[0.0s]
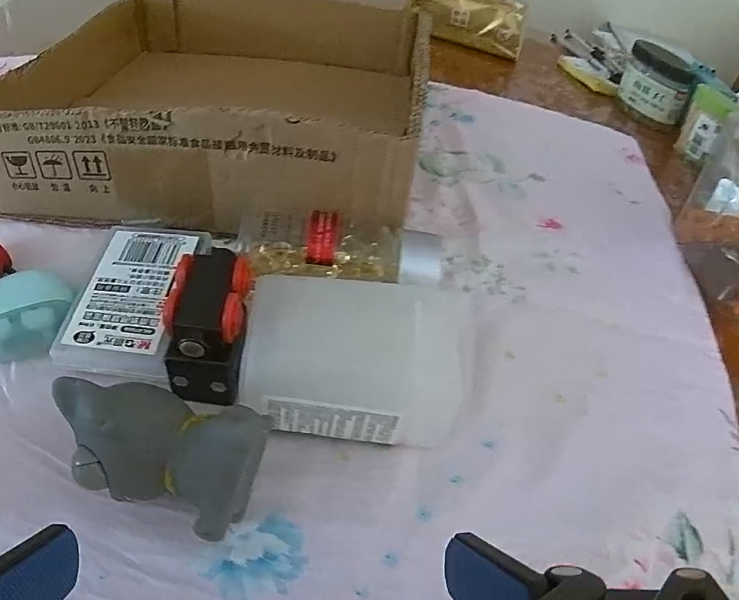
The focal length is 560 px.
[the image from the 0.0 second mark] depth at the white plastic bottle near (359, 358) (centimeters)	21
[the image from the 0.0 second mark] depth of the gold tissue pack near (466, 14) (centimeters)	56
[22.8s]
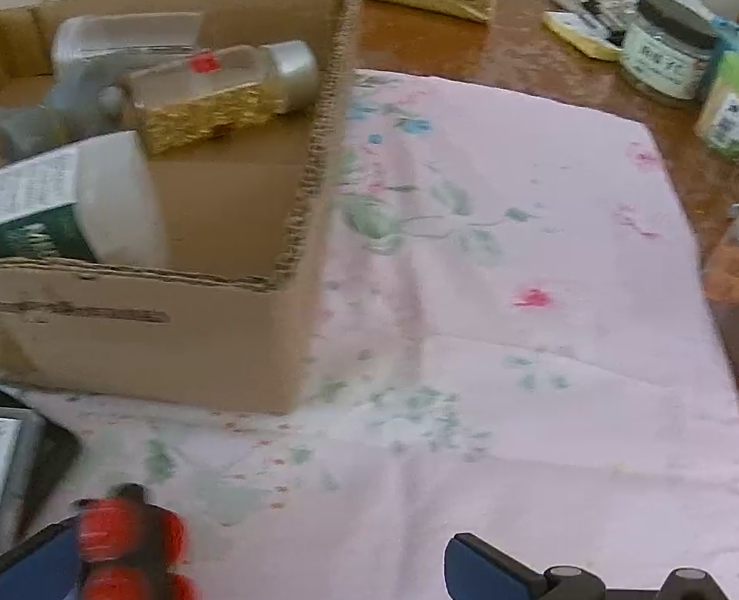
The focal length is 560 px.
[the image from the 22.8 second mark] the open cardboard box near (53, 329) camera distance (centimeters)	16
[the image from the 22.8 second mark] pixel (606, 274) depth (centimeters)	27
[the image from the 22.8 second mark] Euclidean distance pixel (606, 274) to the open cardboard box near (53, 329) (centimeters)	25
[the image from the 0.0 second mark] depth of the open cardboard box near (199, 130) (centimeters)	25
